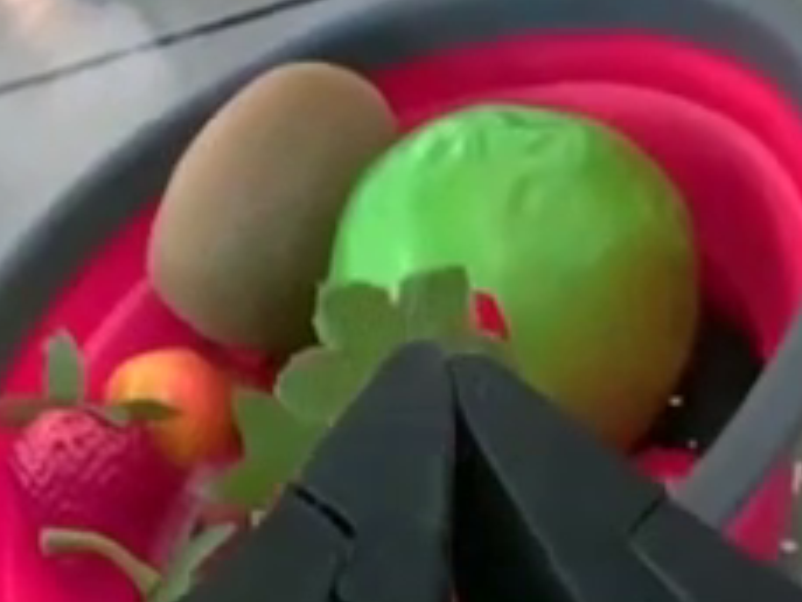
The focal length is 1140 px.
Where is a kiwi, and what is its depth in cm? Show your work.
Position in the image: (278, 155)
Endpoints: (207, 338), (323, 64)
Size in the image = sqrt((323 - 207)^2 + (338 - 64)^2) = 298 px
Actual size ≈ 6.9 cm
Depth = focal length * actual size / size in the image = 1140 * 6.9 / 298 = 26.4 cm
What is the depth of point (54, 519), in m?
0.222
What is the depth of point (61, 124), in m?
3.166
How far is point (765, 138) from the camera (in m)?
0.213
